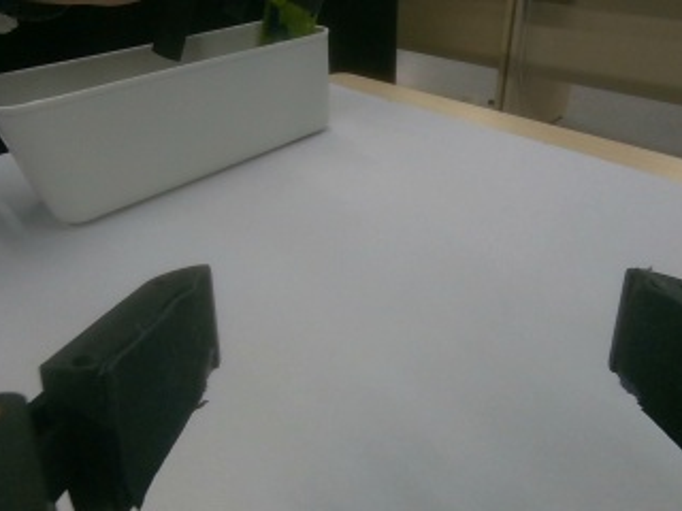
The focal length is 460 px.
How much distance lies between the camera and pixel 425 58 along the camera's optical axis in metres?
2.06

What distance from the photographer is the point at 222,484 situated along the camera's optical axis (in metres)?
0.19

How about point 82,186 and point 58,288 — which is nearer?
point 58,288

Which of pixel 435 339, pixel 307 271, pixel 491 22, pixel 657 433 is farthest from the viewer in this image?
pixel 491 22

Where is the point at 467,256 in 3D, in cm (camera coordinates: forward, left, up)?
(30.0, -8.4, -0.1)

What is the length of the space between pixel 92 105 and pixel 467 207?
0.904 ft

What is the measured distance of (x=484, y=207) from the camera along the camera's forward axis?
0.35 meters

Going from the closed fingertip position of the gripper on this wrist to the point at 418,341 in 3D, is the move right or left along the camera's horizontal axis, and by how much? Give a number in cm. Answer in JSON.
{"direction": "right", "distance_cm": 2.6}

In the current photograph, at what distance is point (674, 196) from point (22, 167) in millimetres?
478

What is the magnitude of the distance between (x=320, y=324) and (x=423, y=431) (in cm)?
8.5

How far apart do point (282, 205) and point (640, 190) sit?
0.28 meters

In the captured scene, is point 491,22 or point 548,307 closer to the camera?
point 548,307

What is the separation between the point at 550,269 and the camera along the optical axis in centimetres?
28.3

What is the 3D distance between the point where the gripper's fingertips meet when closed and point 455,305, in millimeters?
163

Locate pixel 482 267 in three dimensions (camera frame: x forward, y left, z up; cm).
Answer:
(29.1, -9.1, -0.8)

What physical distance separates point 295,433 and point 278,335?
62 millimetres

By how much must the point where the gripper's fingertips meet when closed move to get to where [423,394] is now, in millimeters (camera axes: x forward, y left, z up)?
(108, -23, -60)

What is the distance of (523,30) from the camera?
64.24 inches

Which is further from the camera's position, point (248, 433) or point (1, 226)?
point (1, 226)

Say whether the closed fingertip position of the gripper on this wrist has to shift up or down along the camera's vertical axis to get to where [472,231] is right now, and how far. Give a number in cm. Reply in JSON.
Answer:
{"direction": "up", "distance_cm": 2.4}

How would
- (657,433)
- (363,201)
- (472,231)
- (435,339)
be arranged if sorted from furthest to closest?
1. (363,201)
2. (472,231)
3. (435,339)
4. (657,433)

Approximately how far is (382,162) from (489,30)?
160.3 centimetres

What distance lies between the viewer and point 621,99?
2.16 metres

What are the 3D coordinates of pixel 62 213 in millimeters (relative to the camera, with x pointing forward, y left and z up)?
(353, 204, 31)

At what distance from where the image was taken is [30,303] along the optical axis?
0.971 feet

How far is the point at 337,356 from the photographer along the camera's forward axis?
243mm

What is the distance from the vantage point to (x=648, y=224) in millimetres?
313
